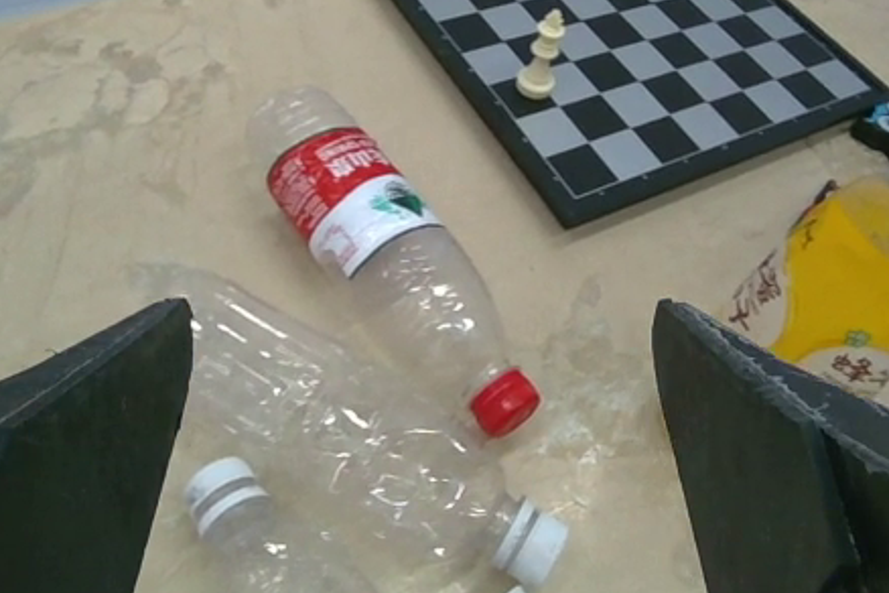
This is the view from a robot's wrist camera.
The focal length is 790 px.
From the gripper's fingertips, is the orange-yellow bottle at most 40 centimeters away in a straight line? (yes/no)
=> Yes.
Judging by the image, which way, down or up, should the white cap at (528, 551) go to reach the orange-yellow bottle?
=> up
To bring the orange-yellow bottle to the white cap at (528, 551), is the motion to the right or to the left in the image?
=> left
